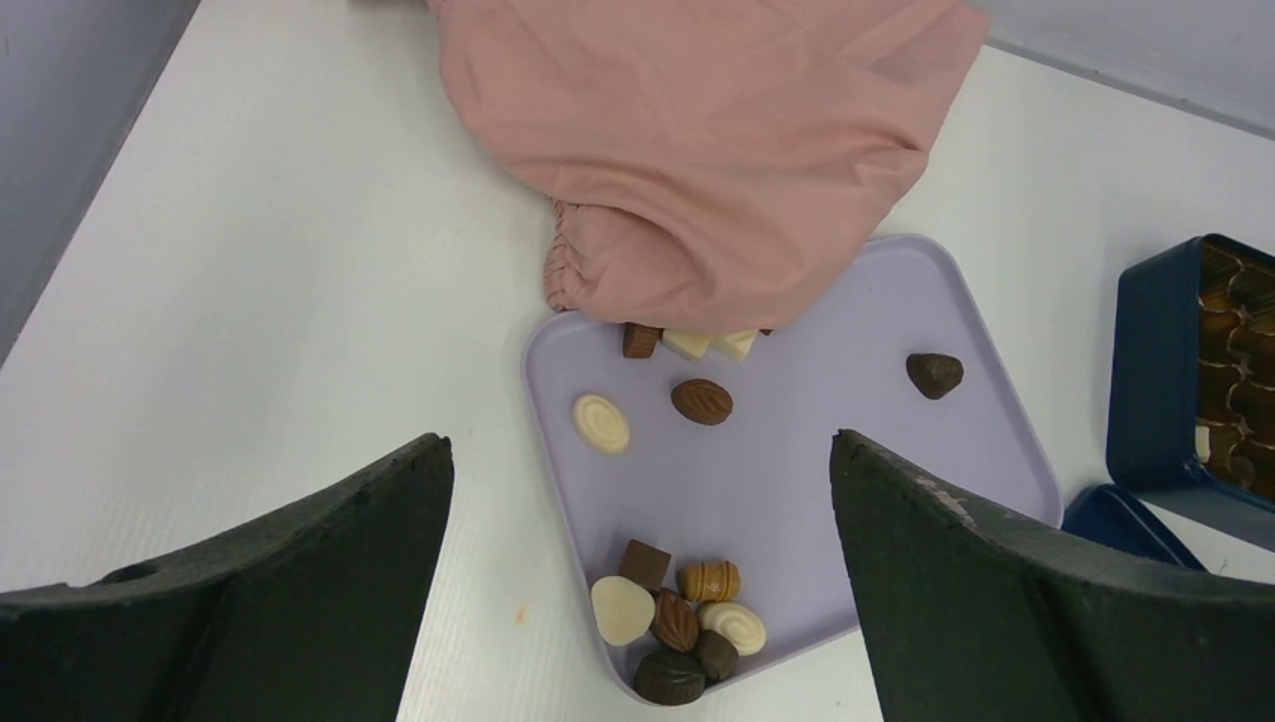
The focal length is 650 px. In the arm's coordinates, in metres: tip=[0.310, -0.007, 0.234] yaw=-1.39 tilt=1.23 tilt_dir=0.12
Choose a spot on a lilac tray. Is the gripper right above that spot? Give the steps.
Lilac tray: pixel (714, 492)
Going straight down, the gripper lands at: (569, 529)
Gap right in the image ≈ 0.083 m
Gap up in the image ≈ 0.022 m
Image right, in the arm's axes = (cos(yaw), sin(yaw)) = (cos(-1.39), sin(-1.39)) = (0.180, -0.984)
Image up, in the arm's axes = (-sin(yaw), cos(yaw)) = (0.984, 0.180)
Move = gap right × image right + gap up × image up = 0.083 × (0.180, -0.984) + 0.022 × (0.984, 0.180) = (0.037, -0.078) m
Goal = tip + move = (0.310, -0.007) + (0.037, -0.078) = (0.347, -0.085) m
Length of the move = √(0.037² + (-0.078)²) = 0.086 m
Lined up (within 0.02 m)? 0.086 ≥ 0.02, so no
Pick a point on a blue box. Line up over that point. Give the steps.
Blue box: pixel (1156, 467)
Going straight down, the gripper lands at: (569, 529)
Gap right in the image ≈ 0.366 m
Gap up in the image ≈ 0.040 m
Image right, in the arm's axes = (cos(yaw), sin(yaw)) = (cos(-1.39), sin(-1.39)) = (0.180, -0.984)
Image up, in the arm's axes = (-sin(yaw), cos(yaw)) = (0.984, 0.180)
Move = gap right × image right + gap up × image up = 0.366 × (0.180, -0.984) + 0.040 × (0.984, 0.180) = (0.105, -0.353) m
Goal = tip + move = (0.310, -0.007) + (0.105, -0.353) = (0.415, -0.360) m
Length of the move = √(0.105² + (-0.353)²) = 0.368 m
Lined up before the move (within 0.02 m)? 0.368 ≥ 0.02, so no
